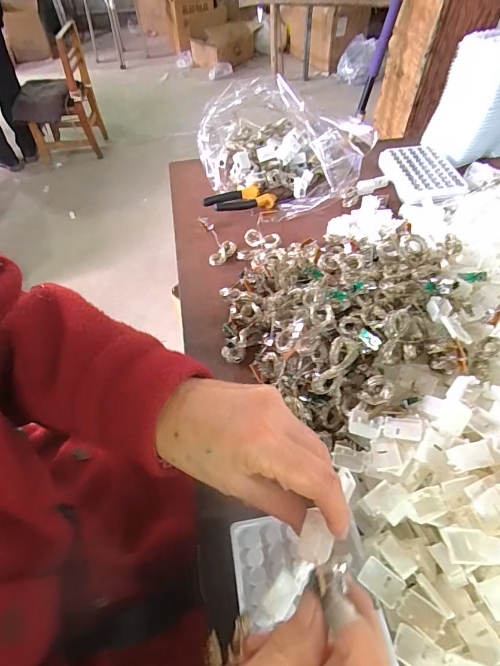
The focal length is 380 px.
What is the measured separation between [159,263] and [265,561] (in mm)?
1349

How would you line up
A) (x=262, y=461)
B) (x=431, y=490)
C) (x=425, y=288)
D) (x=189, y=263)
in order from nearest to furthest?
(x=262, y=461)
(x=431, y=490)
(x=425, y=288)
(x=189, y=263)

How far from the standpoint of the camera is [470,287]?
0.39 m

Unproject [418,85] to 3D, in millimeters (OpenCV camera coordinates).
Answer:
(497, -728, 1112)

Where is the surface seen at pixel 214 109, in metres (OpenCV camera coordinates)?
(-0.052, -0.326, 0.551)

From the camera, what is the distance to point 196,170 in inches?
24.74

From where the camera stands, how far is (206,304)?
459 millimetres

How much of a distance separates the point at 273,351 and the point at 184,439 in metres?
0.18

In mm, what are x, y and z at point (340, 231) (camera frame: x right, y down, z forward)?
(124, -140, 522)

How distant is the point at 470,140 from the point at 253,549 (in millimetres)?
656

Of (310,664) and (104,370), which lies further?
(104,370)

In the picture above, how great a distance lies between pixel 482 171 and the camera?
0.58m

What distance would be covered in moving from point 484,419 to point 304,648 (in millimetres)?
225

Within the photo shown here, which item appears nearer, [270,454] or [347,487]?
[270,454]

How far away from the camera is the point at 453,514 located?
10.34 inches

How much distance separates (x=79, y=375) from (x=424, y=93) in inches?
51.97

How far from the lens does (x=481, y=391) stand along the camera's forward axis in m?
0.31

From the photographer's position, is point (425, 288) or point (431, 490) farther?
point (425, 288)

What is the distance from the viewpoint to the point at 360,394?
331mm

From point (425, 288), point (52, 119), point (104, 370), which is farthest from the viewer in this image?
point (52, 119)

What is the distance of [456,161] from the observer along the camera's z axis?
623 millimetres

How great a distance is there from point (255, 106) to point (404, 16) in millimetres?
920

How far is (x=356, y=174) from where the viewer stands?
52.0 cm
